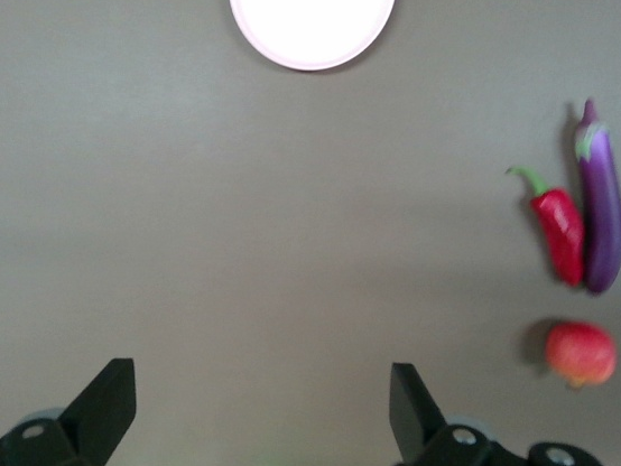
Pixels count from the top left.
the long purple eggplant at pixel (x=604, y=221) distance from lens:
53.2 centimeters
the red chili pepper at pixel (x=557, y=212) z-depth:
53.5 centimeters
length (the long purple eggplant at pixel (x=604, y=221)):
23.2 centimeters
